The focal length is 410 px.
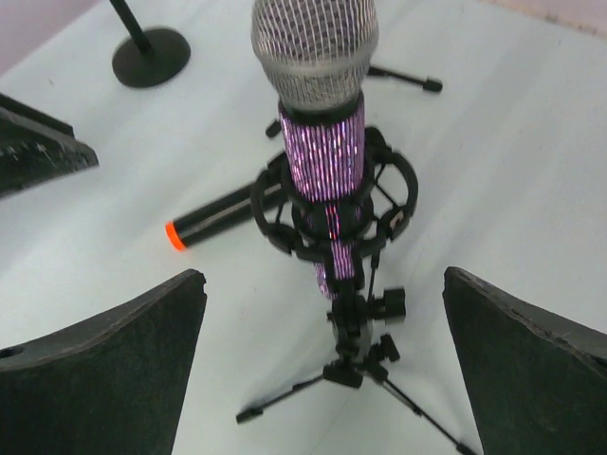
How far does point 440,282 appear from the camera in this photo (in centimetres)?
37.8

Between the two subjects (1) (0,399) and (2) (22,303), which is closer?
(1) (0,399)

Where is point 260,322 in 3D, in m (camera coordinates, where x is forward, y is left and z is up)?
(0.390, 0.040, -0.091)

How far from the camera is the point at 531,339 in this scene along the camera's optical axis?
0.084 meters

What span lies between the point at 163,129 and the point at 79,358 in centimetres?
49.2

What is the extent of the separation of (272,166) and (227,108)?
0.299 meters

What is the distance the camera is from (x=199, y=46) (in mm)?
588

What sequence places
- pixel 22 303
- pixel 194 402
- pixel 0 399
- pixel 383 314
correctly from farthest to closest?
pixel 22 303 > pixel 194 402 > pixel 383 314 > pixel 0 399

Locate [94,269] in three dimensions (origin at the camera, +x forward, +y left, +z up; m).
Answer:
(0.448, 0.224, -0.045)

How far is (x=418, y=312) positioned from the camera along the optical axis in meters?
0.370

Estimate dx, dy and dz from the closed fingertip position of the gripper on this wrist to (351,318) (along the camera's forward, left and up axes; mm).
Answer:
(38, -15, -25)

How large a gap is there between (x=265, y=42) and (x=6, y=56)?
2.394 ft

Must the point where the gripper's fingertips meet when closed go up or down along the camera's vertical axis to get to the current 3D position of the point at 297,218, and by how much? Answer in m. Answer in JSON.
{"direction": "up", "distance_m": 0.023}

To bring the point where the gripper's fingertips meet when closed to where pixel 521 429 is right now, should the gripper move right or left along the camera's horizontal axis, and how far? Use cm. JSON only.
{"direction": "right", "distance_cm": 4.2}

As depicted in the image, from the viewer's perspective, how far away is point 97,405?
0.081 metres

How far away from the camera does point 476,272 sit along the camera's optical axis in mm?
377

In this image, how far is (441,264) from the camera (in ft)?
1.266

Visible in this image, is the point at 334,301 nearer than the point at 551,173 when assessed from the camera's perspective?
Yes

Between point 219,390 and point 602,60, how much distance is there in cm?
56.5

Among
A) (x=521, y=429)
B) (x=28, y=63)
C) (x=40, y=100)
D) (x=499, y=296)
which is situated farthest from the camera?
(x=28, y=63)

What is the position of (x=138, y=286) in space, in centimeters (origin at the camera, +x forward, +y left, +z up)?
(42.9, 16.9, -6.1)

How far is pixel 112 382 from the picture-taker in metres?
0.087

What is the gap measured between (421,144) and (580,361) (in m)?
0.412

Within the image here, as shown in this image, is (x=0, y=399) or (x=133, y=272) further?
(x=133, y=272)

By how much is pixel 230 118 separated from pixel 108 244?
20.5 centimetres

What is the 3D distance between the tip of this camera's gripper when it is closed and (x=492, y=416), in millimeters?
70

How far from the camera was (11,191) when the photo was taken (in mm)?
244
